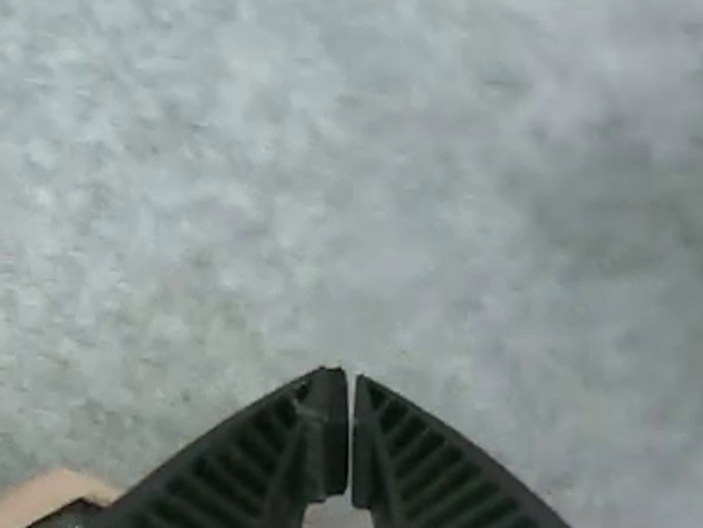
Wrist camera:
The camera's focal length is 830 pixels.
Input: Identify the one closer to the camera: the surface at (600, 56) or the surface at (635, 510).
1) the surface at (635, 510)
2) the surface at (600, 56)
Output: 2) the surface at (600, 56)
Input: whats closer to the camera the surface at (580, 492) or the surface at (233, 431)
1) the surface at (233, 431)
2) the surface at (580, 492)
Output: 1) the surface at (233, 431)
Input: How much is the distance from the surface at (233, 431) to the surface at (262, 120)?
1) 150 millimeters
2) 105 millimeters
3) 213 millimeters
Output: 2) 105 millimeters
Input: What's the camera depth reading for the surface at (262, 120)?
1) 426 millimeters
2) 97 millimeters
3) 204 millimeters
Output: 3) 204 millimeters
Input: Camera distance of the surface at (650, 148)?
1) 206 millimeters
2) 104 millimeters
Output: 1) 206 millimeters
